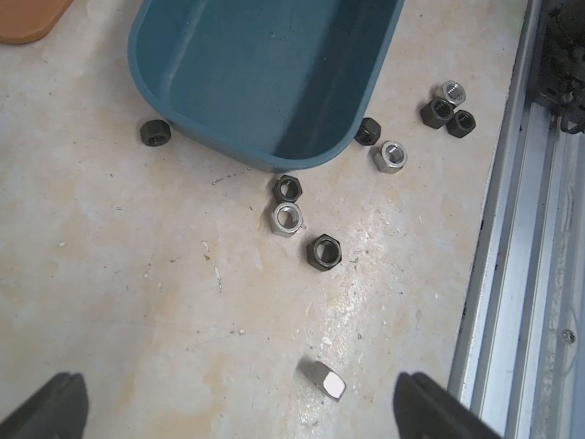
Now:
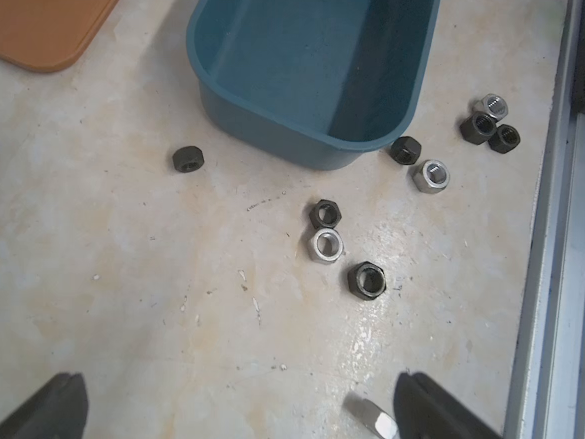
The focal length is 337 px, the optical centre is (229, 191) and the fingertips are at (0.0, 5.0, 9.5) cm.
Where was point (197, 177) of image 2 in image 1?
[165, 151]
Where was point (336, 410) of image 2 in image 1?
[290, 372]
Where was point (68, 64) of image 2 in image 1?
[38, 37]
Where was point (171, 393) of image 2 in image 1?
[132, 354]
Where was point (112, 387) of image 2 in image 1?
[74, 348]
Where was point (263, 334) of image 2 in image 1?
[223, 300]
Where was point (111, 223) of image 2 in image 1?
[78, 193]
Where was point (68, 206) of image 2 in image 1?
[36, 176]
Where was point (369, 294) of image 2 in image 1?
[326, 264]
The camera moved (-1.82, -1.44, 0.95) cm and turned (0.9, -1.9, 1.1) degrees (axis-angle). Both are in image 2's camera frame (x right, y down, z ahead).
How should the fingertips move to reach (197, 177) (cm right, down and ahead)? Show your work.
In image 1: (165, 151)
Lens distortion: small
With the camera's turn undone = (165, 151) rotated by (-0.9, 1.9, -1.1) degrees = (176, 158)
Shift in x = 176 - 197 = -21 px
Pixels from centre = 176 - 229 = -53 px
Depth = (focal length × move right - pixels from centre × move ahead) / shift = (337 × (-1.82) - (-53) × 0.95) / (-21) = (-613.34 - (-50.35)) / (-21) = -562.99 / (-21) = 26.8 cm
Right of the camera = (x - centre x) × depth / focal length = (197 - 229) × 26.8 / 337 = -2.5 cm
Down from the camera = (y - centre y) × depth / focal length = (177 - 191) × 26.8 / 337 = -1.1 cm
Offset = (right, down, depth) - fingertips = (-2.5, -1.1, 26.8) - (0.0, 5.0, 9.5) = (-2.5, -6.1, 17.3) cm
Between the fingers? no
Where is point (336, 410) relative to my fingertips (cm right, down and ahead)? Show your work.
In image 1: (290, 372)
Lens distortion: small
With the camera's turn undone = (290, 372) rotated by (-0.9, 1.9, -1.1) degrees = (306, 379)
Shift in y = 379 - 410 = -31 px
Pixels from centre = 379 - 191 = 188 px
Depth = (focal length × move down - pixels from centre × move ahead) / shift = (337 × (-1.44) - 188 × 0.95) / (-31) = (-485.28 - 178.6) / (-31) = -663.88 / (-31) = 21.4 cm
Right of the camera ≈ 6.7 cm
Down from the camera ≈ 12.9 cm
Offset = (right, down, depth) - fingertips = (6.7, 12.9, 21.4) - (0.0, 5.0, 9.5) = (6.7, 7.9, 11.9) cm
Between the fingers? no
